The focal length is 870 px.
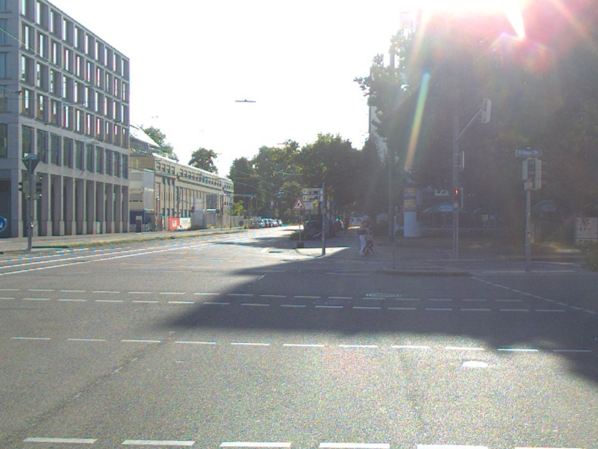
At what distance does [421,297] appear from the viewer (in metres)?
18.2

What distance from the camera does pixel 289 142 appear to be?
260ft

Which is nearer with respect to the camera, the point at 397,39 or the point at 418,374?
the point at 418,374

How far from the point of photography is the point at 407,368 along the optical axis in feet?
31.6

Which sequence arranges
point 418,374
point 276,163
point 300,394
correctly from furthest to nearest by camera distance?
1. point 276,163
2. point 418,374
3. point 300,394

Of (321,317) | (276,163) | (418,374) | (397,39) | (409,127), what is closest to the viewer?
(418,374)

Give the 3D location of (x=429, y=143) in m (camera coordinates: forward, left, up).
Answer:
(45.52, -6.84, 4.05)

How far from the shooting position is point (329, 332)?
1273 cm

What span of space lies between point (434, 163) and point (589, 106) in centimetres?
880

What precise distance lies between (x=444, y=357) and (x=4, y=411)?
5133 mm

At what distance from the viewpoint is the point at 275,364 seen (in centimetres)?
976

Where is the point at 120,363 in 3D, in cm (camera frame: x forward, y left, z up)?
(983, 194, -145)

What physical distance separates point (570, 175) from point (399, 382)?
128 ft

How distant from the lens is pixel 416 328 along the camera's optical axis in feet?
43.2

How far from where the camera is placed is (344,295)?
18.5 meters

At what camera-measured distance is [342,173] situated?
3012 inches

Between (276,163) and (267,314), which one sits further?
(276,163)

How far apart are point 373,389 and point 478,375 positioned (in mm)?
1432

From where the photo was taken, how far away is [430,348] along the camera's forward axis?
11.1m

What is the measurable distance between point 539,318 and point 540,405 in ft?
24.4

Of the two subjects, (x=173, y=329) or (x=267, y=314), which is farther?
(x=267, y=314)

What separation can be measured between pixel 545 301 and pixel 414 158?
3259cm

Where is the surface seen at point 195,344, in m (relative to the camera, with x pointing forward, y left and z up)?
(11.36, 1.32, -1.45)
